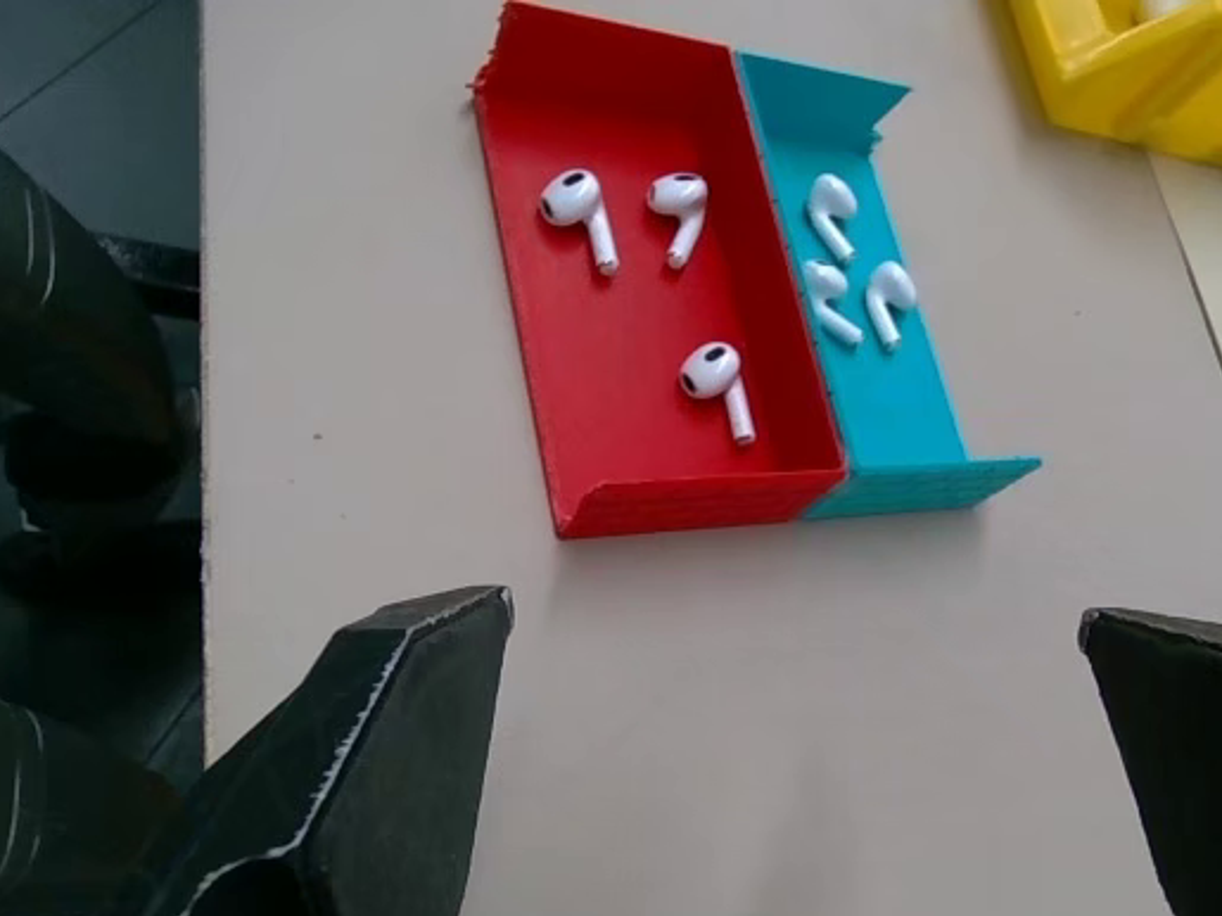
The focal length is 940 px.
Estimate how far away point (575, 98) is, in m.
0.281
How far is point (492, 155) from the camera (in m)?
0.269
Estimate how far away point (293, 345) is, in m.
0.230
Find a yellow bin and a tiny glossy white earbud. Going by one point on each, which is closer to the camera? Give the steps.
Yellow bin: pixel (1216, 81), depth ~ 40.0 cm
Tiny glossy white earbud: pixel (679, 195), depth ~ 28.3 cm
Depths: 28.3 < 40.0
Answer: tiny glossy white earbud
